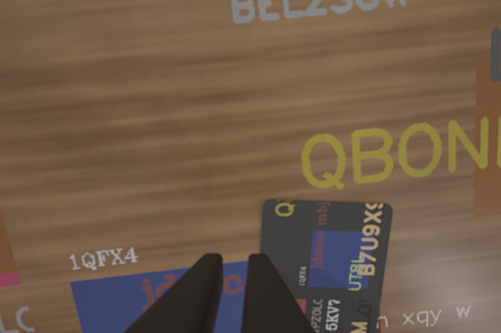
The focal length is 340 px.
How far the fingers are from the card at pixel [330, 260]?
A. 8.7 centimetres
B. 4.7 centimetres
B. 4.7 centimetres
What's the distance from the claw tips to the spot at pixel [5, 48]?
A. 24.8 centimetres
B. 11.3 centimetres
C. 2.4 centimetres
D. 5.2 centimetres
B. 11.3 centimetres
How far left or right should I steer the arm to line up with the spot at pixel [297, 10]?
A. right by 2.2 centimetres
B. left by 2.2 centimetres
A. right by 2.2 centimetres
